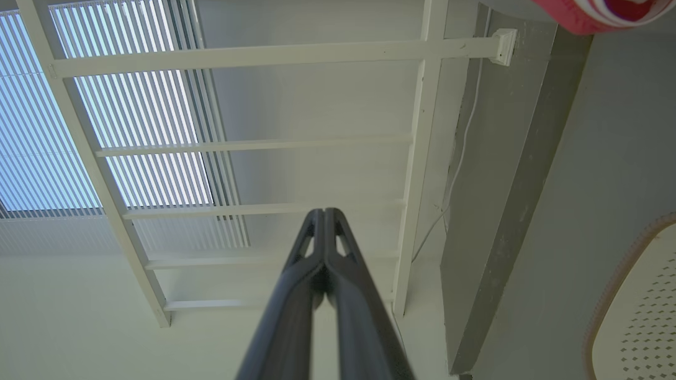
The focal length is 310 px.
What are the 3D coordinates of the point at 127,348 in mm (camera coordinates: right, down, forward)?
(-793, 601, 1057)

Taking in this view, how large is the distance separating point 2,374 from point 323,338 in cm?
125.7

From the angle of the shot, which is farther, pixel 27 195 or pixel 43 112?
pixel 27 195

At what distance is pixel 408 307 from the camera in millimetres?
1099

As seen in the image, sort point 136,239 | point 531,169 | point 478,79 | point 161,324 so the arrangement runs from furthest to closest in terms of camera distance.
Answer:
1. point 161,324
2. point 136,239
3. point 478,79
4. point 531,169

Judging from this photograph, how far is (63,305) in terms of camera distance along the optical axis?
3.646ft

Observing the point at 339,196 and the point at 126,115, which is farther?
the point at 339,196

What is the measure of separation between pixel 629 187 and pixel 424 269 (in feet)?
2.368

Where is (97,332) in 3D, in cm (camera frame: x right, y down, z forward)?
(-93.2, 55.5, 107.5)

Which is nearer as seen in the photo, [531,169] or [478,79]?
[531,169]

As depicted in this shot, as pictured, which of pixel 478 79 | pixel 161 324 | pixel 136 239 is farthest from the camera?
pixel 161 324

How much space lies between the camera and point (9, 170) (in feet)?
3.434

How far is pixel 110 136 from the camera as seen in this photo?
90.3 centimetres

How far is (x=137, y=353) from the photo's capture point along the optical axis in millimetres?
1051

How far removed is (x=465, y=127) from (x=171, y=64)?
78.5 cm

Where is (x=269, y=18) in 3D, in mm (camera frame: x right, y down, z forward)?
(-193, -487, 843)

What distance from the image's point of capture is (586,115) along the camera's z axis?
57.5 cm

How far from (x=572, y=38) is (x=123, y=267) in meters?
1.572

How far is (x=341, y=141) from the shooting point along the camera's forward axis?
30.10 inches

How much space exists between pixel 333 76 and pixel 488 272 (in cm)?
70.4

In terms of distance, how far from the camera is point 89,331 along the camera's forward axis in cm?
107.5

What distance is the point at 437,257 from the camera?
1.152 m

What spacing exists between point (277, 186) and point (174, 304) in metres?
0.599
